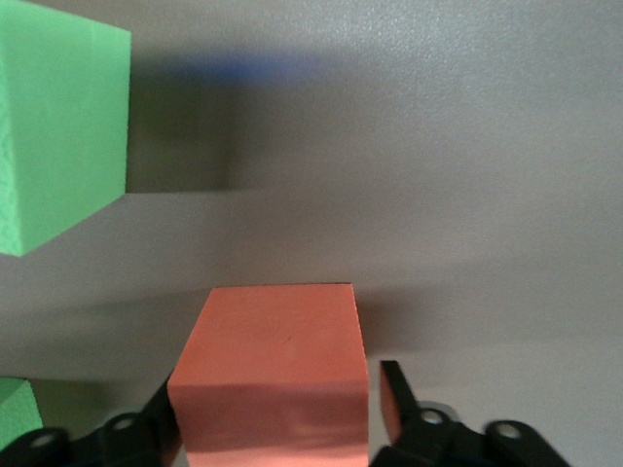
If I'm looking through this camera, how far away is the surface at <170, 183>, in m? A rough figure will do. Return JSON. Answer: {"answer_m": 0.15}
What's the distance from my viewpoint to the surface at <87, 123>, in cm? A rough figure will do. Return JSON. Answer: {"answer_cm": 12}
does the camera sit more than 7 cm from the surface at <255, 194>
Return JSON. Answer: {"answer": true}
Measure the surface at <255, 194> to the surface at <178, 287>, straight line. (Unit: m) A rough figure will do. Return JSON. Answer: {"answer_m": 0.06}
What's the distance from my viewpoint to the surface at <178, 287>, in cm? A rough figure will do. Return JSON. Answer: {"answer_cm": 17}
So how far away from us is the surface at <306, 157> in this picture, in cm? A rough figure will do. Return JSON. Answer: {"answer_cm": 14}
